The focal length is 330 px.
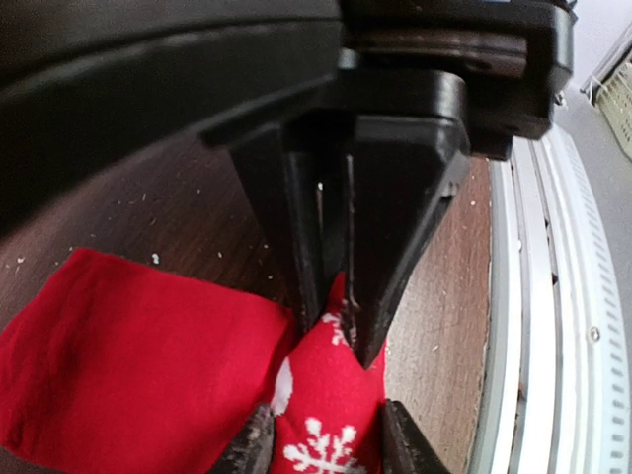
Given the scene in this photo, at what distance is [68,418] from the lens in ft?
0.27

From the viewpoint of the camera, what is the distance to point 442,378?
130 mm

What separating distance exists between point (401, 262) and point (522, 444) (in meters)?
0.13

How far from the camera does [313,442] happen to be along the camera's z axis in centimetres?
7.7

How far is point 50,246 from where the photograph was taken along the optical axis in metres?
0.11

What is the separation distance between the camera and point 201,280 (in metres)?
0.13

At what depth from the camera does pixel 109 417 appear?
0.09 m

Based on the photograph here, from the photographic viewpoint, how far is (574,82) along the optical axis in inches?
19.54

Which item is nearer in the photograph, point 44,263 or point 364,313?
point 364,313

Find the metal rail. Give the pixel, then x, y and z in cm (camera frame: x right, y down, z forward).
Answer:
(553, 326), at (13.5, 4.7, 16.1)

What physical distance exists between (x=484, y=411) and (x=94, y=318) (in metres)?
0.17

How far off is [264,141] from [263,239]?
7.3 centimetres

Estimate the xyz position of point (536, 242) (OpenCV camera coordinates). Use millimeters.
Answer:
(142, -3, 193)

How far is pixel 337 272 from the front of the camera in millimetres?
114

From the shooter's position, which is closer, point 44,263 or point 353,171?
point 353,171

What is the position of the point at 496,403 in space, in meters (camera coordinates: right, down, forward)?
(0.080, 0.073, 0.129)

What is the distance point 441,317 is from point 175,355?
114 mm

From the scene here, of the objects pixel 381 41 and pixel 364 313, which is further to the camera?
pixel 364 313
